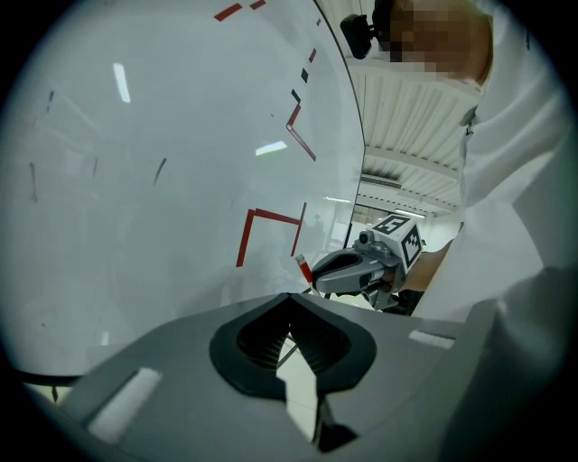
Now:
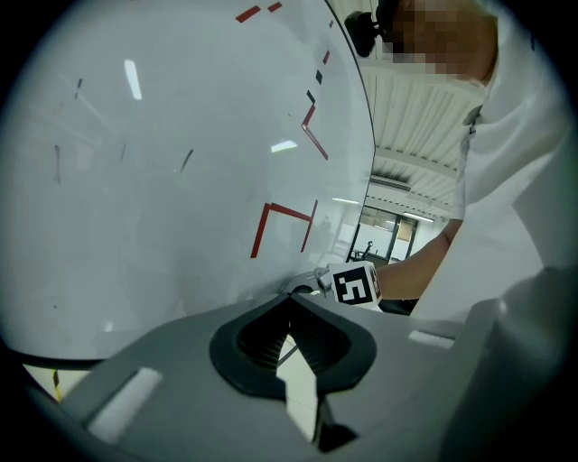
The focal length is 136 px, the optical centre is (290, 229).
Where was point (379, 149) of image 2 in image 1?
[369, 148]
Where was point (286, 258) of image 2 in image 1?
[275, 264]
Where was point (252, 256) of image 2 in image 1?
[238, 265]
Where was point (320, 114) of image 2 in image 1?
[306, 113]
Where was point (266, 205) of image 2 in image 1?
[250, 211]
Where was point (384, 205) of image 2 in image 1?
[375, 203]
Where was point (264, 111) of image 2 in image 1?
[244, 112]
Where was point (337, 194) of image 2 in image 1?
[327, 194]
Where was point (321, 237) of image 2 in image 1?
[313, 237]
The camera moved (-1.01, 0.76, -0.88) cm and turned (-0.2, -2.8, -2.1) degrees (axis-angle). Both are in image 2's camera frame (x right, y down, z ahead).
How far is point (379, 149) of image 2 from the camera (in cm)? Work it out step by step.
In image 1: (369, 148)
Lens distortion: too large to triangulate
Depth by eye ≈ 208.3 cm
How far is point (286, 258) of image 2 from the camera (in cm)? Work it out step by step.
In image 1: (275, 264)
Lens distortion: small
Corrected for the turn = (275, 264) rotated by (0.2, 2.8, 2.1) degrees = (280, 263)
Parallax in x = 280 − 286 = -6 px, too small to triangulate
Depth by eye ≈ 26.2 cm
